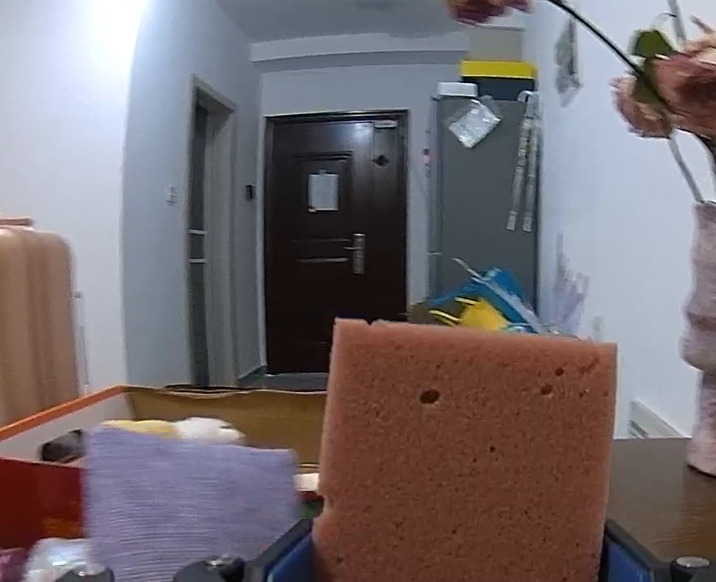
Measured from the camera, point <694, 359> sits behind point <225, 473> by 23.4 cm.
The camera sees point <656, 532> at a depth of 34.9 cm.
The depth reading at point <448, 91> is 299.0 cm.
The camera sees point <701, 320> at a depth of 45.4 cm.
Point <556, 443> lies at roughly 11.7 cm from the camera.
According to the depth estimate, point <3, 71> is 277.4 cm from the camera.
